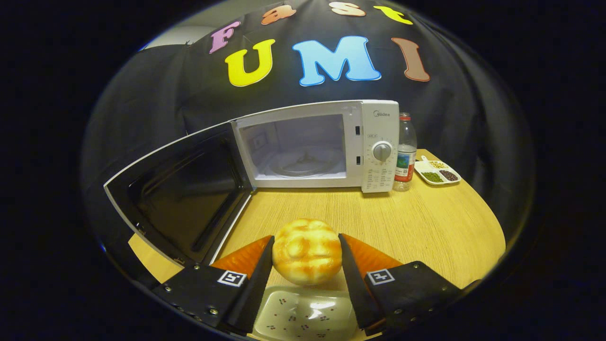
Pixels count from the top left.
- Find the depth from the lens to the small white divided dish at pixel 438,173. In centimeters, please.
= 36.3
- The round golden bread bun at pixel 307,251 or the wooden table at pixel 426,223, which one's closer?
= round golden bread bun
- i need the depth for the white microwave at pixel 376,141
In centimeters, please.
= 27.7
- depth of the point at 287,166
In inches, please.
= 18.2
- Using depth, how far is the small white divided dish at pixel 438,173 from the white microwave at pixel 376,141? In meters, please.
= 0.299
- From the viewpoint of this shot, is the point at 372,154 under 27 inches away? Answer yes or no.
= yes
